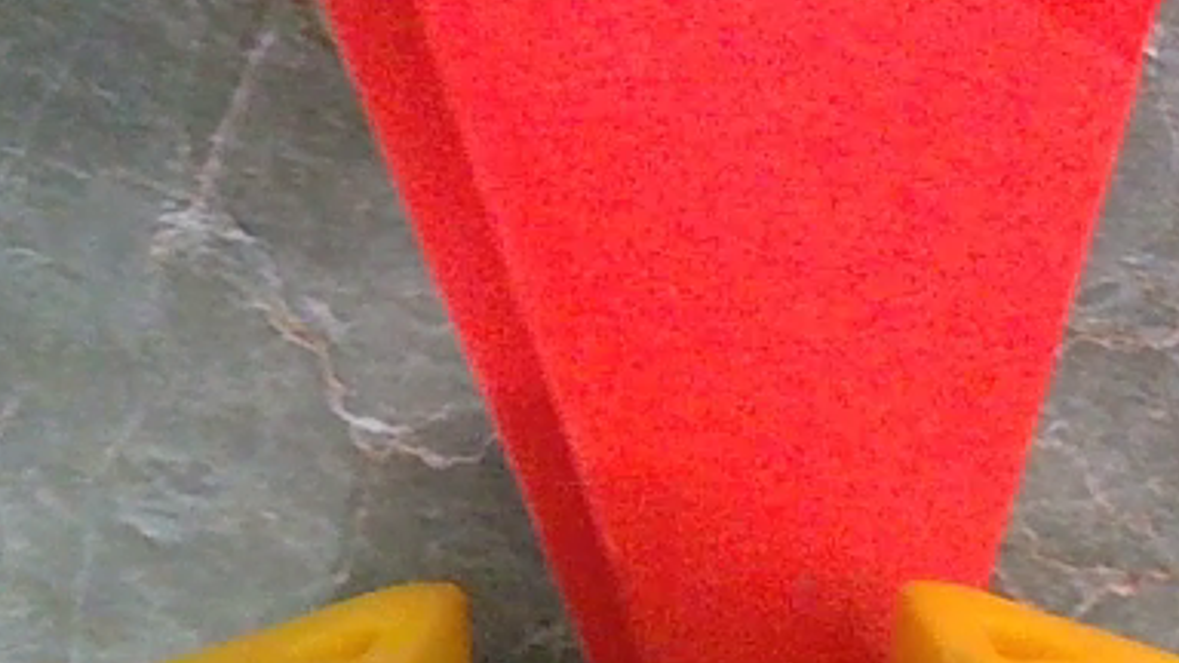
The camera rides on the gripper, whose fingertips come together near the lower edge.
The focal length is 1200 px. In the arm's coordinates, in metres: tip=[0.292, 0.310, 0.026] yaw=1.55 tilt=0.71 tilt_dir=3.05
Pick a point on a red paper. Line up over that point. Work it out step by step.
Red paper: at (741, 29)
Spot straight below the gripper: (683, 635)
Offset right in the image ≈ 0.004 m
Offset up in the image ≈ 0.049 m
Image right, in the arm's axes = (cos(yaw), sin(yaw)) = (cos(1.55), sin(1.55)) = (0.021, 1.000)
Image up, in the arm's axes = (-sin(yaw), cos(yaw)) = (-1.000, 0.021)
Move = offset right × image right + offset up × image up = 0.004 × (0.021, 1.000) + 0.049 × (-1.000, 0.021) = (-0.049, 0.005) m
Target = tip + move = (0.292, 0.310) + (-0.049, 0.005) = (0.243, 0.315) m
Length of the move = √((-0.049)² + 0.005²) = 0.049 m
Lined up already (within 0.02 m)? 0.049 ≥ 0.02, so no
